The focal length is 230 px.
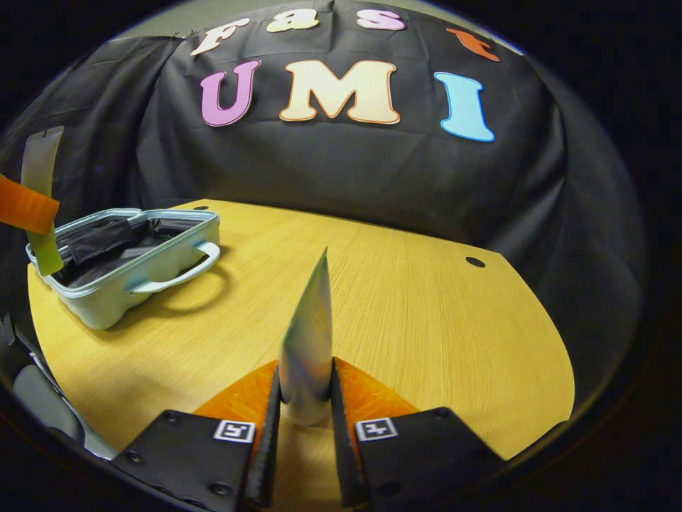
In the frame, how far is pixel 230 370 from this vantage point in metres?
0.186

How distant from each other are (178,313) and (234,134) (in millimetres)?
724

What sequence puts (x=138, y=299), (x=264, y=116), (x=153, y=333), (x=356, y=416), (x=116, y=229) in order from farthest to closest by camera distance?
(x=264, y=116) → (x=116, y=229) → (x=138, y=299) → (x=153, y=333) → (x=356, y=416)

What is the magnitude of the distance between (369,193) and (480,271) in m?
0.400

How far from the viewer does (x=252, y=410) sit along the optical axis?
74mm

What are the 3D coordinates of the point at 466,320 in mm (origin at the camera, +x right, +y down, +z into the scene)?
(206, 113, 316)

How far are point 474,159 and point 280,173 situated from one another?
0.622 m

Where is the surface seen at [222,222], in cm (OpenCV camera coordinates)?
(-32.9, -11.1, 57.4)

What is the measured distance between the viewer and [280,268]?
0.397 metres

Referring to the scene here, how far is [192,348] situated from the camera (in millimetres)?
196

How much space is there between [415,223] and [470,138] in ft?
1.211

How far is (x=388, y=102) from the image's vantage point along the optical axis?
1.764ft

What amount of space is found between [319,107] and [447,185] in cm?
47.4

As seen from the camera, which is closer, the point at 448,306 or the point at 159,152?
the point at 448,306

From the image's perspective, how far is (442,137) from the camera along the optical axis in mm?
551

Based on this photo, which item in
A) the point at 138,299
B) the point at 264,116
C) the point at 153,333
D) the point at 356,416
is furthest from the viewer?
the point at 264,116

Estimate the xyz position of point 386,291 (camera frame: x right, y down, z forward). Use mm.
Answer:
(77, 66, 375)

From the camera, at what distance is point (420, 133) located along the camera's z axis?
56.1 centimetres

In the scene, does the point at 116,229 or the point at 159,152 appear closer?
the point at 116,229

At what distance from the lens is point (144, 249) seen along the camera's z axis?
33.5 cm

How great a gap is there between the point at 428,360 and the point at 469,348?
0.074m

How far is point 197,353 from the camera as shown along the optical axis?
193 mm
